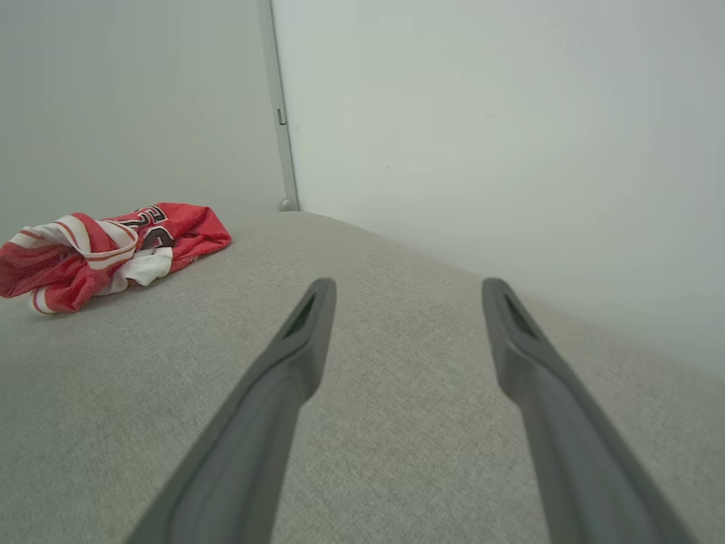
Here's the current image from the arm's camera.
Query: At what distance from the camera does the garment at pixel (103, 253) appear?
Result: about 0.400 meters
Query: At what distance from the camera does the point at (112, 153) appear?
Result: about 0.745 meters
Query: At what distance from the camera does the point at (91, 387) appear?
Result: about 0.307 meters
